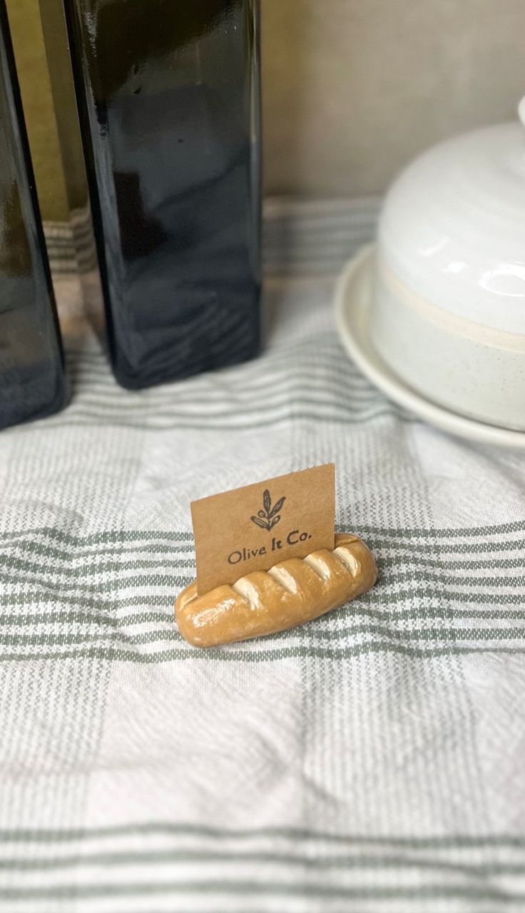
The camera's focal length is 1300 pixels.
Relative to the camera, the surface at (6, 157) sits at a depth of 16.5 inches.
The estimated depth of the miniature baguette figurine at (277, 595) from the camera is 15.7 inches.
The surface at (406, 224) lies at roughly 18.0 inches from the camera.
